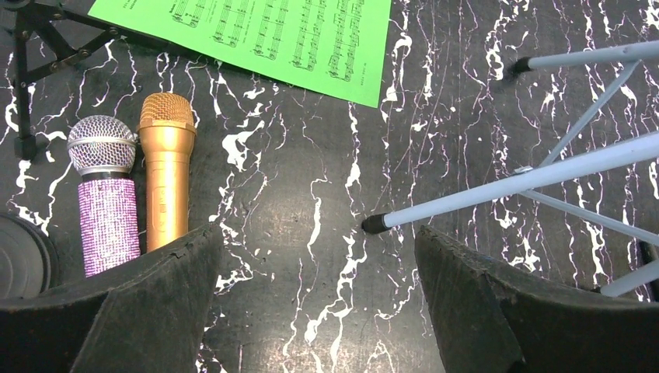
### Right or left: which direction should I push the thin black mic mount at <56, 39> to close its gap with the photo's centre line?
Right

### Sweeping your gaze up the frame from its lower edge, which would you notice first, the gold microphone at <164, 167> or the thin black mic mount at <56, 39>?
The gold microphone

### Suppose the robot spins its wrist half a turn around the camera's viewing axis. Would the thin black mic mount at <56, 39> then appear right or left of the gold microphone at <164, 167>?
Right

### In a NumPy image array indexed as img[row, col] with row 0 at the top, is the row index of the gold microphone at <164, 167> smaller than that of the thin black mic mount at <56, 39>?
No

